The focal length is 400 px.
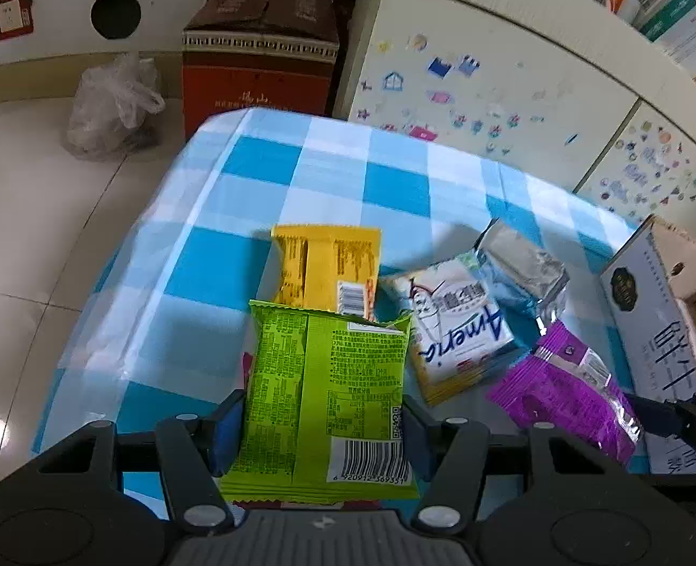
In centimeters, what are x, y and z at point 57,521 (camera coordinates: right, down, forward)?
(-4.9, 4.0, 4.5)

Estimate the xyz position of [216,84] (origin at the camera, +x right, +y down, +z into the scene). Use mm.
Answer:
(-177, -279, 480)

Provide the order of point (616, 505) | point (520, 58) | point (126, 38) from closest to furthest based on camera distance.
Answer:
point (616, 505) → point (520, 58) → point (126, 38)

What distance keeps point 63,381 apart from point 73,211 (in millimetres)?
521

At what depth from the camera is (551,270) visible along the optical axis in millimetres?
258

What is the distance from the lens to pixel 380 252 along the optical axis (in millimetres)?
247

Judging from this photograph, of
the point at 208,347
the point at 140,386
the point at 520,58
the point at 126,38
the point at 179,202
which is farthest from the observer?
the point at 126,38

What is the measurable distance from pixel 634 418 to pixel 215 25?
575 mm

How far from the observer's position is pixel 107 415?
0.548ft

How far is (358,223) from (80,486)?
24.5 centimetres

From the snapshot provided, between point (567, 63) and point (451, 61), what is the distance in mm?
108

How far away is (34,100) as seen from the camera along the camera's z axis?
71.7cm

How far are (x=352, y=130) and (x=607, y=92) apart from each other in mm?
255

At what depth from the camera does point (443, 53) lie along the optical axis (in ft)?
0.949

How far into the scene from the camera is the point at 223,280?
22.9 cm

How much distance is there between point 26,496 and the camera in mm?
48

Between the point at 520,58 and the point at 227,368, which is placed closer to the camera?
the point at 227,368

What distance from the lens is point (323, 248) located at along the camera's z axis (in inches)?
9.18

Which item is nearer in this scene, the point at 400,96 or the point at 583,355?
the point at 583,355

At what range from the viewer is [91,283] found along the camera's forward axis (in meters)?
0.497

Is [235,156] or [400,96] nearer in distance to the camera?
[235,156]

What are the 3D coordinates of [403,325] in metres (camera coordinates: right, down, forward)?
(0.022, 0.017, 0.155)

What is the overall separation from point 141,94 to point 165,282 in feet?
1.698
